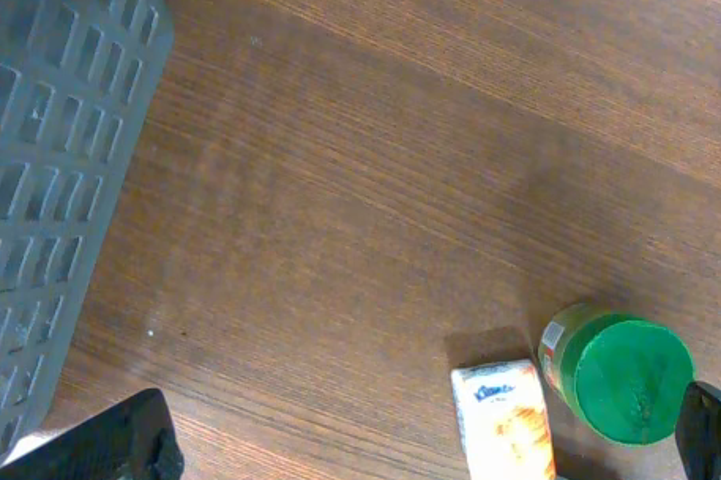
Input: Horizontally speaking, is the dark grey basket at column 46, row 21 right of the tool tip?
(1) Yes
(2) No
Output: (2) No
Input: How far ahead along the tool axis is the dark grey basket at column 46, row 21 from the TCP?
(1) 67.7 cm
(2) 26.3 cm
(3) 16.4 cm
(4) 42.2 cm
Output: (3) 16.4 cm
